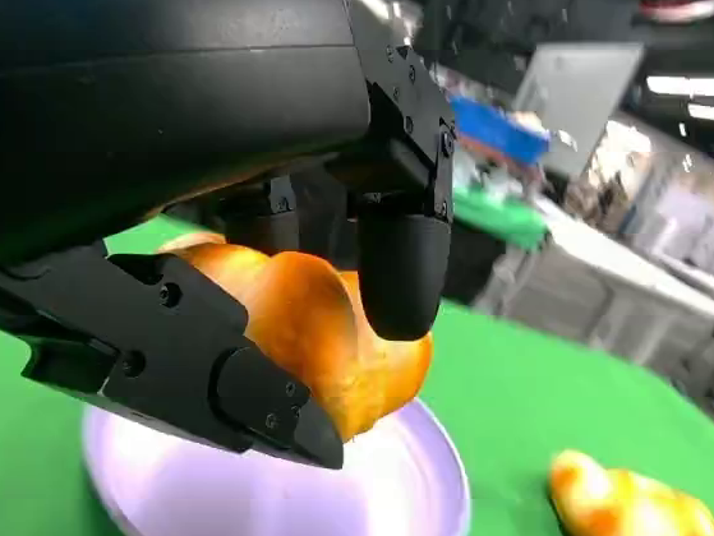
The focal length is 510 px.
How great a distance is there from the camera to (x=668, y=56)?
14.885 ft

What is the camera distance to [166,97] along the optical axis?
63 mm

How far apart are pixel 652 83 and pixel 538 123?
14.929 ft

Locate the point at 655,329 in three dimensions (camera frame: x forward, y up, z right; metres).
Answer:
(2.702, -0.346, 1.661)

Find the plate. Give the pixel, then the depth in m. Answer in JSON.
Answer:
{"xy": [285, 518], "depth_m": 0.237}

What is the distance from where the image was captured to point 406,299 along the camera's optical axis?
132 mm

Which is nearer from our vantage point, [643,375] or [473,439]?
[473,439]

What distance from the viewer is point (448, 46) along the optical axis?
8.226ft

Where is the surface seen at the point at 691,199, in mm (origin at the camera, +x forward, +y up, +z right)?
(4790, 680, 3302)

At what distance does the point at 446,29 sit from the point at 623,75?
1.410 meters

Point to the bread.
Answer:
(311, 332)

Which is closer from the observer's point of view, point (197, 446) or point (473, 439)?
point (197, 446)

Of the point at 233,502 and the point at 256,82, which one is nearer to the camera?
the point at 256,82

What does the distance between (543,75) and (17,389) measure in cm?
171.7

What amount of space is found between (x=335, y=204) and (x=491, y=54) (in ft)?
6.010

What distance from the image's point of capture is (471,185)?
1.092m

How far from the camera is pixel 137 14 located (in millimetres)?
61

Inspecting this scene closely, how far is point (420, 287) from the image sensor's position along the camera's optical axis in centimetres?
13.2

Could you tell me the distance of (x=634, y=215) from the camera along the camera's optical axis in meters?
4.766
